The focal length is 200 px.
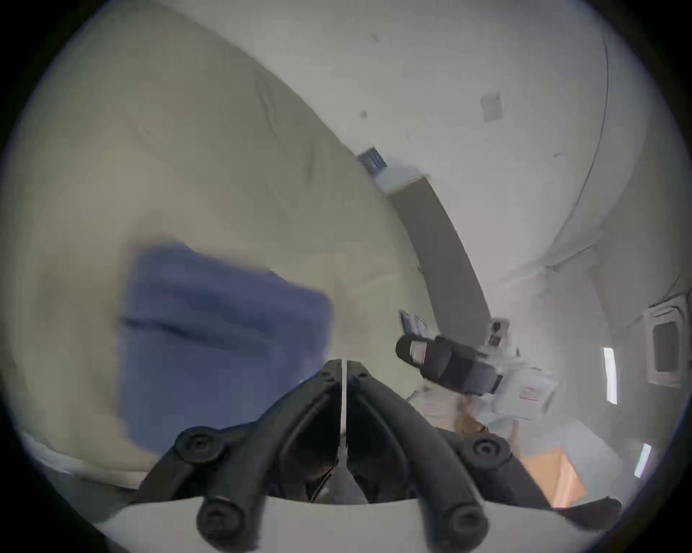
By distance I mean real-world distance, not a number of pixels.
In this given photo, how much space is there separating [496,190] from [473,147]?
25.35 inches

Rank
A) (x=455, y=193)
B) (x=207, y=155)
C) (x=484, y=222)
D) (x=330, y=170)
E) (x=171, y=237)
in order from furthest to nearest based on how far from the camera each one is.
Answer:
(x=484, y=222), (x=455, y=193), (x=330, y=170), (x=207, y=155), (x=171, y=237)

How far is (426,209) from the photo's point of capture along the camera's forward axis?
1.165 m

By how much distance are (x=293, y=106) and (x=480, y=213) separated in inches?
77.62

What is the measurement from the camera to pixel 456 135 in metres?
0.988

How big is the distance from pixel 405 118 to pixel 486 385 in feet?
4.109

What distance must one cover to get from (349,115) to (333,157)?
45.7 centimetres

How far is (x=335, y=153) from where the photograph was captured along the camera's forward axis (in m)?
0.703

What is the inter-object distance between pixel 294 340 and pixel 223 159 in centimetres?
26.7

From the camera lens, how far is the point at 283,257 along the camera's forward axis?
0.903 feet

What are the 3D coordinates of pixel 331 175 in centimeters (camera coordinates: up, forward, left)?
(30.4, 56.3, 4.4)

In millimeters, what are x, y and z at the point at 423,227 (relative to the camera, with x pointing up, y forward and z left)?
(298, 1138, -458)

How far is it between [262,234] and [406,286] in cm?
62.8

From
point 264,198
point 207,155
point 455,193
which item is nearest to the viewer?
point 207,155

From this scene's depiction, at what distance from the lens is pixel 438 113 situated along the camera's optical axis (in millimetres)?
851

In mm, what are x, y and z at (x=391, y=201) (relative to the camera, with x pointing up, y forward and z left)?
(517, 1314, -307)

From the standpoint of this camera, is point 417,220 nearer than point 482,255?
Yes

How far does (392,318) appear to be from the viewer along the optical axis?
55.1 centimetres

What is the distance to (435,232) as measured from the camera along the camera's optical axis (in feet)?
3.581

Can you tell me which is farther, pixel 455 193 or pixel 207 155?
pixel 455 193

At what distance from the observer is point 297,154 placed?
1.386 ft

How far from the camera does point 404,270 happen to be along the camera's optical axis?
83.3 centimetres
